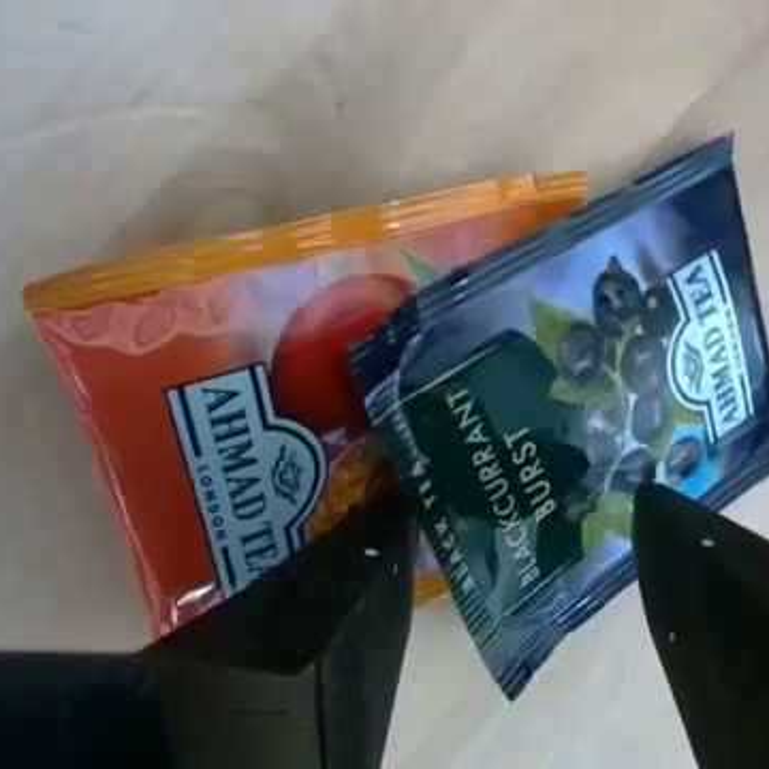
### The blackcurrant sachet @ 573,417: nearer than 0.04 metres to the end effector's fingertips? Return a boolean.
True

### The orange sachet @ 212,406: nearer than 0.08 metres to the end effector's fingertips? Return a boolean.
True

